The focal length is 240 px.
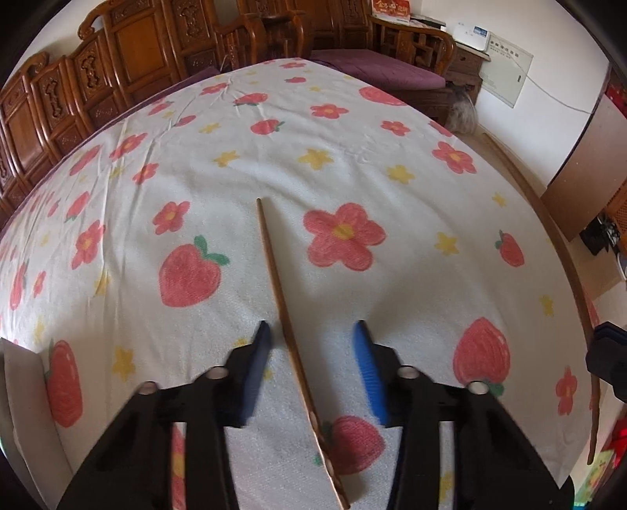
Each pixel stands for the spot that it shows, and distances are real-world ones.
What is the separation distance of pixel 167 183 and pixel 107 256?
0.290ft

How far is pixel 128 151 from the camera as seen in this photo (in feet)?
0.758

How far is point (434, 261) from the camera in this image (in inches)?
5.86

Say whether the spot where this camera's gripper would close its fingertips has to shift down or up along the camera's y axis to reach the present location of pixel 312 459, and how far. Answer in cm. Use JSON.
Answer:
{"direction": "down", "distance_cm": 6.4}

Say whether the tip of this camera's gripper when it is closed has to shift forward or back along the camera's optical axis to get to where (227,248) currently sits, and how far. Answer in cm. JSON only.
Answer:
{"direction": "forward", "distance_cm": 2.3}

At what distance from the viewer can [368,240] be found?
0.156 m

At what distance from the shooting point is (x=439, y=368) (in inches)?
4.57

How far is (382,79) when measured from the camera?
1.864 feet

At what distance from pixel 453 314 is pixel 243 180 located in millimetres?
185

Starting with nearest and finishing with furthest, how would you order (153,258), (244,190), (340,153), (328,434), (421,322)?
(328,434) → (421,322) → (153,258) → (244,190) → (340,153)

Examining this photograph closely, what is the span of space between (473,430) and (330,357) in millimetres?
84

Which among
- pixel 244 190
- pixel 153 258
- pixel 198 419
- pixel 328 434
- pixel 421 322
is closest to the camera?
pixel 198 419

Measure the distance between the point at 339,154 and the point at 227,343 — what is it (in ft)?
0.582

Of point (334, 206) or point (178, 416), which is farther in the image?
point (334, 206)

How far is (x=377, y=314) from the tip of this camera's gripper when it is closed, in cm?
3.8

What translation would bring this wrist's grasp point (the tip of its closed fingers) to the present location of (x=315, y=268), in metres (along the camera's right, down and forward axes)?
(0.002, -0.034, 0.016)

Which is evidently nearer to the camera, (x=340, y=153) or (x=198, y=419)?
(x=198, y=419)

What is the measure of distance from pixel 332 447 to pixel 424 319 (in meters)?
0.089

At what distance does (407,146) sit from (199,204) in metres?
0.205

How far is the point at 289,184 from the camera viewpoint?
0.594 ft

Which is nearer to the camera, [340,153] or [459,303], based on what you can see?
[459,303]

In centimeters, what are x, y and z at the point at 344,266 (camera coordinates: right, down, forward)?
(1.9, 0.0, 14.7)

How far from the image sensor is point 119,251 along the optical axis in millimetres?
154

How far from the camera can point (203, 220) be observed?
16.5 centimetres

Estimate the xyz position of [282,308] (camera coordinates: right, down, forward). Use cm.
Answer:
(-1.7, 2.4, 13.4)

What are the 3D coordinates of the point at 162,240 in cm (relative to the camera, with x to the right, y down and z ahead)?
(-11.5, -2.0, 15.8)

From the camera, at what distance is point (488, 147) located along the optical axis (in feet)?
3.669
